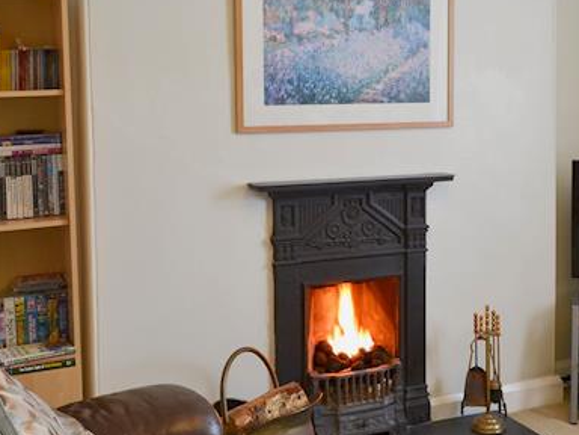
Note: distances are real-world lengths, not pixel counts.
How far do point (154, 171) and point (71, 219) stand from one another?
38 centimetres

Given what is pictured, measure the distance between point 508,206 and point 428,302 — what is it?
58cm

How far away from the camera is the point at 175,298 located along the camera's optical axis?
12.8 feet

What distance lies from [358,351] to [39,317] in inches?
53.8

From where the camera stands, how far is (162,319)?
389cm

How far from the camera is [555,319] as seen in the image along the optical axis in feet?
16.0

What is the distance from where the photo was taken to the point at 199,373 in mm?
3964

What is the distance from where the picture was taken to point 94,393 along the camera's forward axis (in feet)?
12.5

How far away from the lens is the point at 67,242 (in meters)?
3.76

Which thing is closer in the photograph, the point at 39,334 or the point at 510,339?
the point at 39,334

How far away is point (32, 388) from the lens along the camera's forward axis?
3591 millimetres

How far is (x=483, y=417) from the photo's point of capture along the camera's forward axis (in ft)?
13.9

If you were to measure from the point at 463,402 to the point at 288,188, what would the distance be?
1209mm

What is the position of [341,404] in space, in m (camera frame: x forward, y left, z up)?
(4.06, -0.21, -0.76)

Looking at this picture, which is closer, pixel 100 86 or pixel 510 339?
pixel 100 86

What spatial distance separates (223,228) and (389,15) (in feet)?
3.69

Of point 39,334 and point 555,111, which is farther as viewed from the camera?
point 555,111

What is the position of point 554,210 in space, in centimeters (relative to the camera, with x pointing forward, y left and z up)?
(458, -122, 3)

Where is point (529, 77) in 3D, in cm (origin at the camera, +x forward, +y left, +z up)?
(447, -108, 63)

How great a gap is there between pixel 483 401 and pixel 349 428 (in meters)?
0.60

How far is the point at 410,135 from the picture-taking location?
427cm
